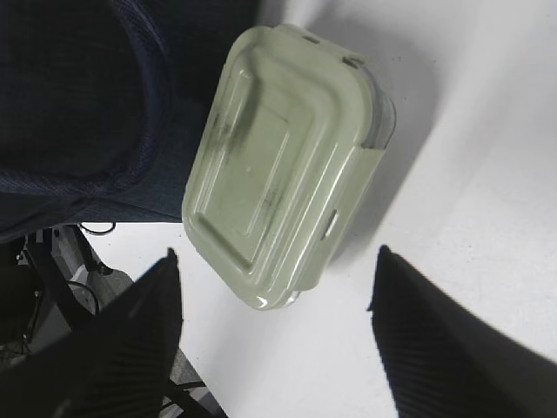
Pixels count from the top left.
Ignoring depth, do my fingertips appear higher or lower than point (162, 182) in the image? Lower.
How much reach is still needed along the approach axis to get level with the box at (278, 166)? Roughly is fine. 10 cm.
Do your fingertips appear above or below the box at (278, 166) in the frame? Below.
